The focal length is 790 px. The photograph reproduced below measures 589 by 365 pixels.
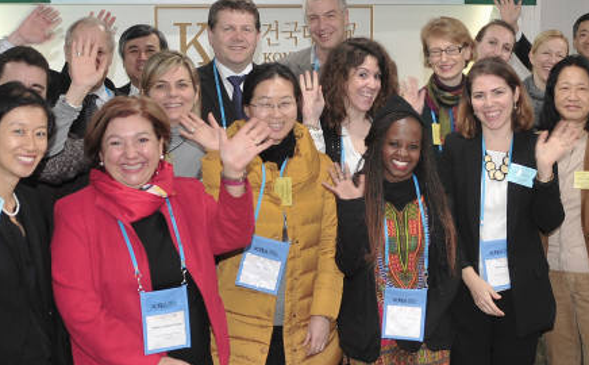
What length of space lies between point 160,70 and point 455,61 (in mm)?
1417

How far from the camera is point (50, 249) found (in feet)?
7.66

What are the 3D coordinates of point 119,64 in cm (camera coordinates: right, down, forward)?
(-120, -81, 548)

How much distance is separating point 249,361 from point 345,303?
0.39 m

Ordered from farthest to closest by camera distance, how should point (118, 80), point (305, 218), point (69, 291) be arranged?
1. point (118, 80)
2. point (305, 218)
3. point (69, 291)

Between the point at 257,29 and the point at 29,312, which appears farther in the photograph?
the point at 257,29

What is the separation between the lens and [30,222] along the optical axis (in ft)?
7.49

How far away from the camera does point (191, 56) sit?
5576 millimetres

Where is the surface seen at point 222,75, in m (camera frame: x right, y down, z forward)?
(-0.32, -0.48, 3.55)

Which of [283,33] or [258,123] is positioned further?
[283,33]

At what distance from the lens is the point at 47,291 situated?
7.56 ft

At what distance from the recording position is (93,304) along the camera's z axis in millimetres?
2226

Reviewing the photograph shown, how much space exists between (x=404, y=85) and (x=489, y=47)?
3.54 feet

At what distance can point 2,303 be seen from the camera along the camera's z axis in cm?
221

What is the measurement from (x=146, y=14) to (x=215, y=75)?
2042mm

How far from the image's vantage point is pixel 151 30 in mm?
3933

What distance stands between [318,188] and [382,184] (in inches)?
8.9

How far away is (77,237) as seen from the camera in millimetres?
2245

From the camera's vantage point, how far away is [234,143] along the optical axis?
2425 millimetres

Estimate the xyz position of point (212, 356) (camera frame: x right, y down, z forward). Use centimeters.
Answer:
(-27, 57, 261)

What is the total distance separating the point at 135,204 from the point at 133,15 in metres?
3.37

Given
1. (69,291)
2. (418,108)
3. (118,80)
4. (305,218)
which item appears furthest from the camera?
(118,80)

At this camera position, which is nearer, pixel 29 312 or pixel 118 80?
pixel 29 312
